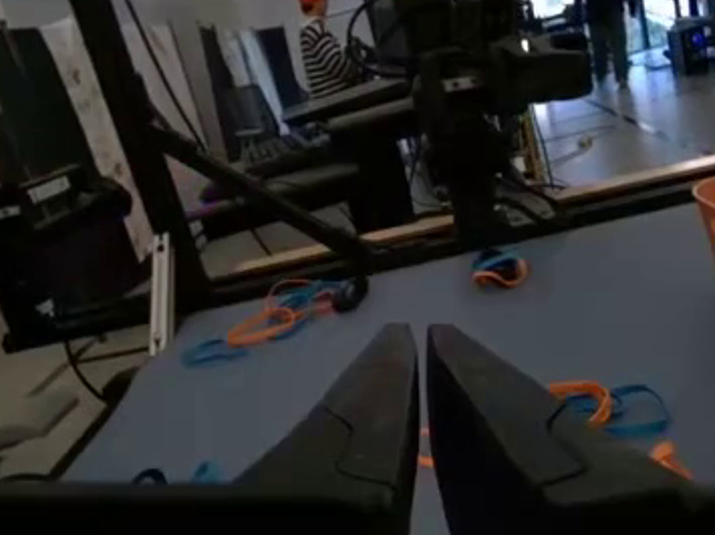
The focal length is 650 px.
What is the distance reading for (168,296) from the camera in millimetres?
735

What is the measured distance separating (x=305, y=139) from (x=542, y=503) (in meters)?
1.131

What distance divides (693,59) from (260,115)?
2924 millimetres

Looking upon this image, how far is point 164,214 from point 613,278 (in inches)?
18.54

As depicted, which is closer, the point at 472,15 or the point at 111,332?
the point at 472,15

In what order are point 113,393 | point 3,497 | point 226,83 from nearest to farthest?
point 3,497
point 113,393
point 226,83

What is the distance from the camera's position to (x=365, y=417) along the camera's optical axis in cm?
7.2

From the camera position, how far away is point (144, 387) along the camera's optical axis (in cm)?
62.7

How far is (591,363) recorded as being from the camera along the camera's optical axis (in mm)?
457

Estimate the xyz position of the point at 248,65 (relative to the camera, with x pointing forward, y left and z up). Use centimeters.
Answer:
(261.4, 44.1, 82.0)

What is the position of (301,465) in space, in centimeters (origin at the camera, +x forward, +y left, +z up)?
(6.1, 0.5, -1.8)

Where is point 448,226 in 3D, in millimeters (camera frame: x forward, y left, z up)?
(788, -109, 50)

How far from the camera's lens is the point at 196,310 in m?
0.799

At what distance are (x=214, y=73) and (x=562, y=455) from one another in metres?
2.527

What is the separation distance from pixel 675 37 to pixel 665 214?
3881 millimetres

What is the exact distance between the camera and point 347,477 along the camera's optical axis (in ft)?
0.194

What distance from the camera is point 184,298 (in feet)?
2.583

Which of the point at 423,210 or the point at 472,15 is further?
the point at 423,210

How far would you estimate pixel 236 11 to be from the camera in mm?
2634

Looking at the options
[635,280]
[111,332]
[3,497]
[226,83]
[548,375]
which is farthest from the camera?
[226,83]

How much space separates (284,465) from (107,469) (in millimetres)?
493

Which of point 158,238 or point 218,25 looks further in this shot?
point 218,25

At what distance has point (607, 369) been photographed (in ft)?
1.455
